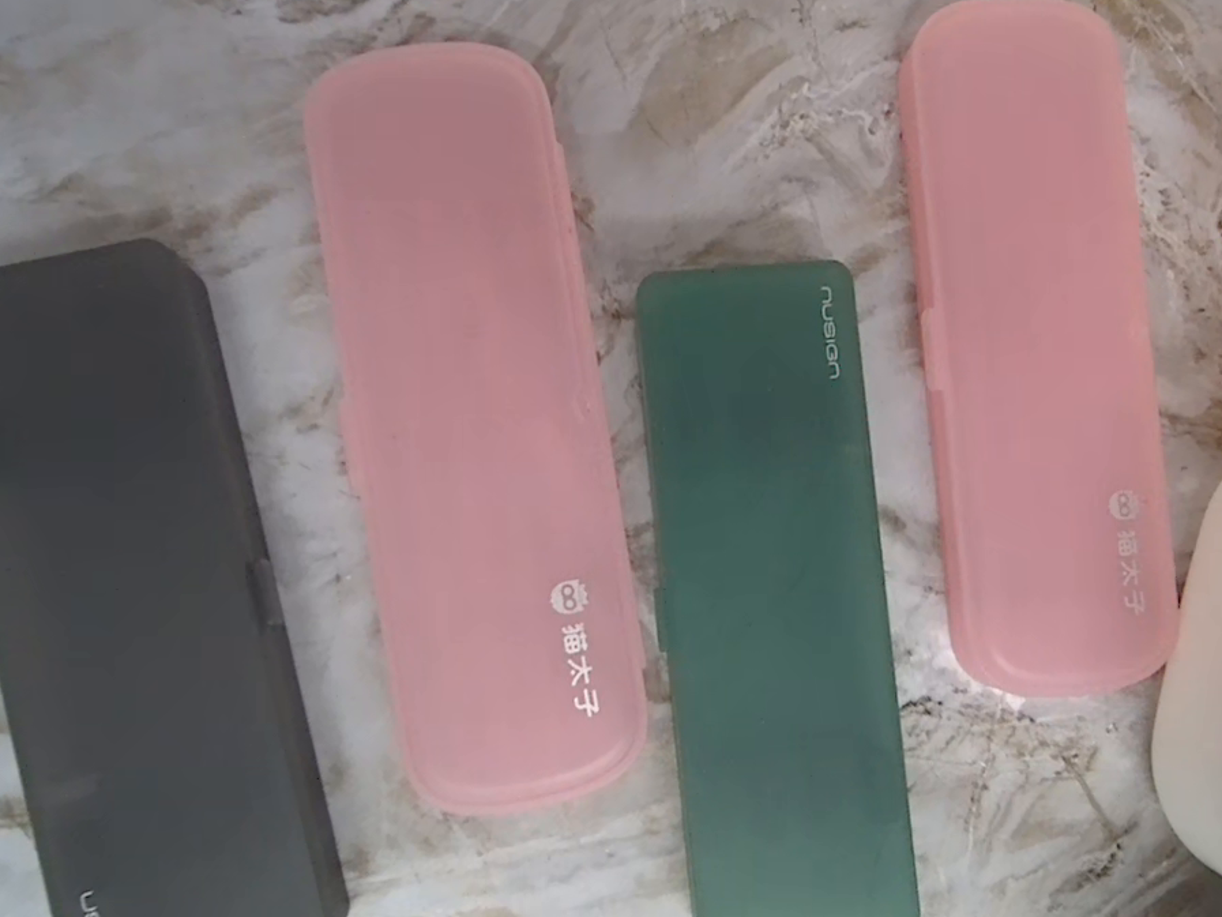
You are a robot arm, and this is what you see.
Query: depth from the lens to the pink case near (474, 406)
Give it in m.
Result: 0.28 meters
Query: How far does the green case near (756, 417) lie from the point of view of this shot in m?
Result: 0.28 meters
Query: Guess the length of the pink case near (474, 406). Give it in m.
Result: 0.22 meters
